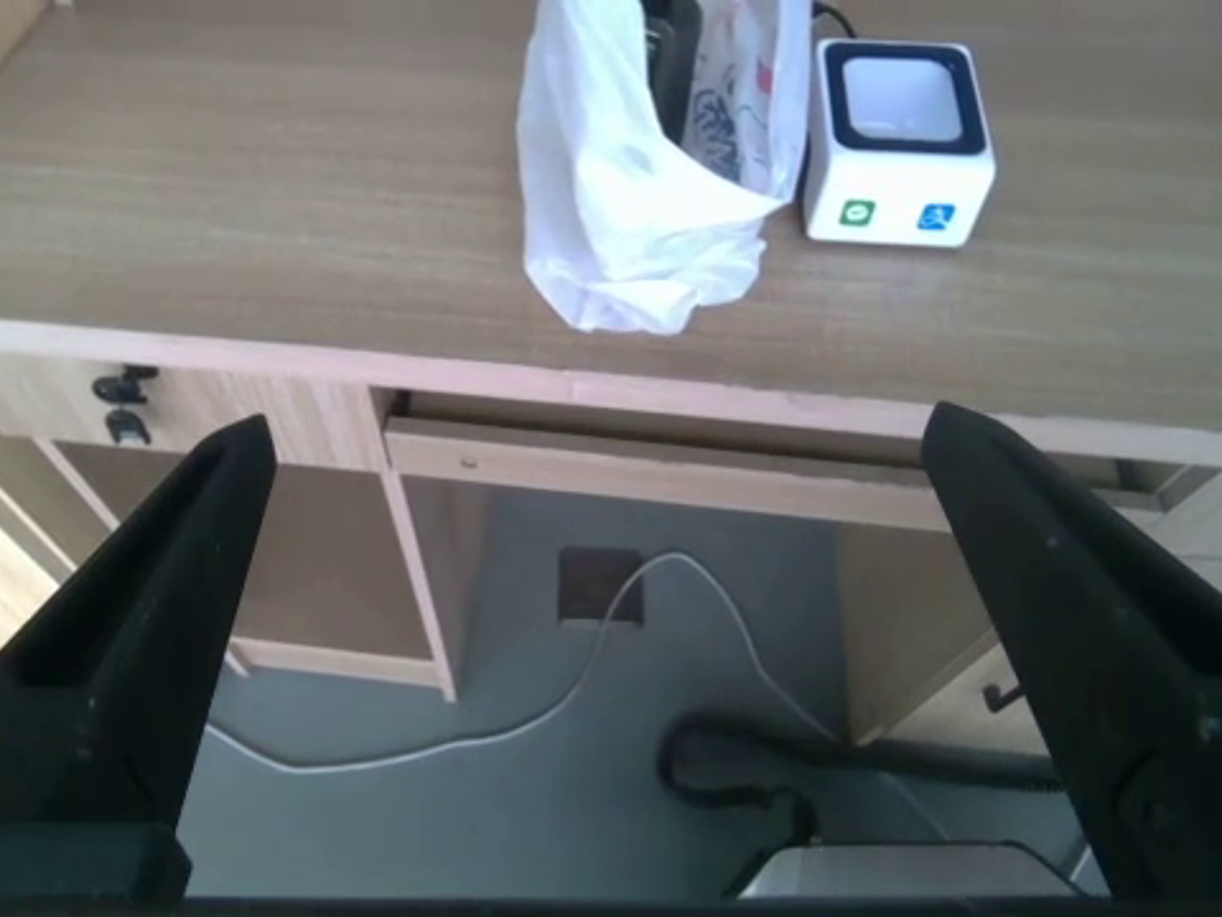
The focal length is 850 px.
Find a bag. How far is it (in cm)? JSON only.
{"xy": [645, 212], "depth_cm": 37.7}
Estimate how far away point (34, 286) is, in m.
0.48
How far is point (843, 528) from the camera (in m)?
1.14
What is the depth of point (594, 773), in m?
1.01
